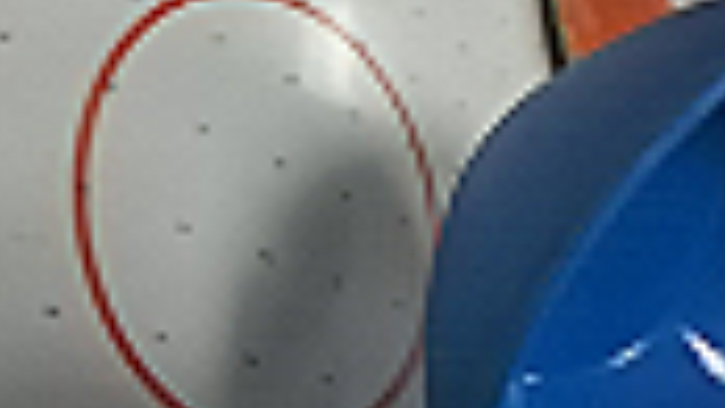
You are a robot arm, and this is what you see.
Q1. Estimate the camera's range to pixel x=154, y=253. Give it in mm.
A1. 167 mm.

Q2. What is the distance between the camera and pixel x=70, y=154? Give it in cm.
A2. 16 cm.

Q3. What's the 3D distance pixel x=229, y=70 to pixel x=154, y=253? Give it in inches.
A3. 2 in.

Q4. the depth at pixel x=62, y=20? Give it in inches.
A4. 6 in.

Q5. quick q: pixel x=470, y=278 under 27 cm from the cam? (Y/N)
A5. Y.

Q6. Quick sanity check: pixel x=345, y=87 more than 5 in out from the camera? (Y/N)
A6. Y.

